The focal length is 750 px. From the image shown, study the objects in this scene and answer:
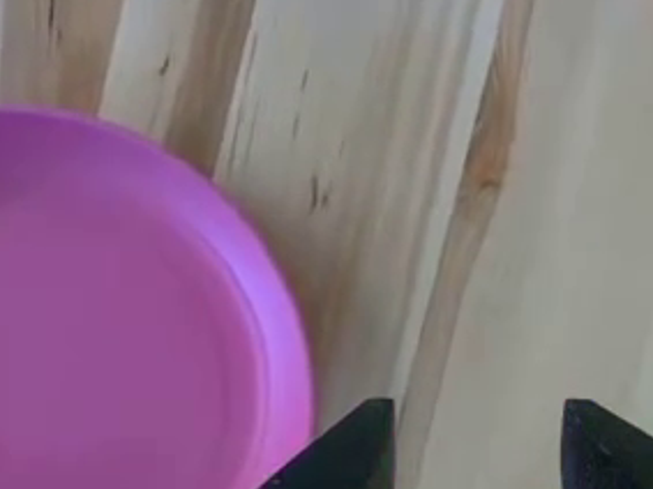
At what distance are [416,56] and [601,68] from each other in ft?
0.23

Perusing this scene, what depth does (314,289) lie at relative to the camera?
28.3cm

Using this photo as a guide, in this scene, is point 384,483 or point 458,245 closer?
point 384,483

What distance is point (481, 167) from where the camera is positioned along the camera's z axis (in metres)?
0.28

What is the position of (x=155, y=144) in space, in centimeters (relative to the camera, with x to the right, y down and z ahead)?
(-5.5, -3.2, 25.7)

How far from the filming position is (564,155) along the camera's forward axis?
0.28m

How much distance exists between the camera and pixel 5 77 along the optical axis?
0.929 ft

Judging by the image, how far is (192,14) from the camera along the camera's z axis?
28.3 cm

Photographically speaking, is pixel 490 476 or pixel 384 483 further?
pixel 490 476

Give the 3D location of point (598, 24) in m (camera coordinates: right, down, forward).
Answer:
(0.105, -0.084, 0.282)

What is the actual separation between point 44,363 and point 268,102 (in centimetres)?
12.4

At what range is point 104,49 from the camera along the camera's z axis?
0.928 feet

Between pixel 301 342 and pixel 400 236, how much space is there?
0.06m

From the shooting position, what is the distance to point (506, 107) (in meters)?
0.28

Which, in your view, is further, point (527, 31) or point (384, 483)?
point (527, 31)

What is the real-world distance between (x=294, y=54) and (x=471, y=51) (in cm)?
6.6

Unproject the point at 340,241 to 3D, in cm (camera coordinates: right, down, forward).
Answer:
(0.6, -0.1, 28.3)

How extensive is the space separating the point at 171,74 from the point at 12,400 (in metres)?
0.13

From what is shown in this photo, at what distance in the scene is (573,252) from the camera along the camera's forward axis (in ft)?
0.93

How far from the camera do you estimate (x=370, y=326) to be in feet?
0.93

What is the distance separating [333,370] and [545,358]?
0.08m
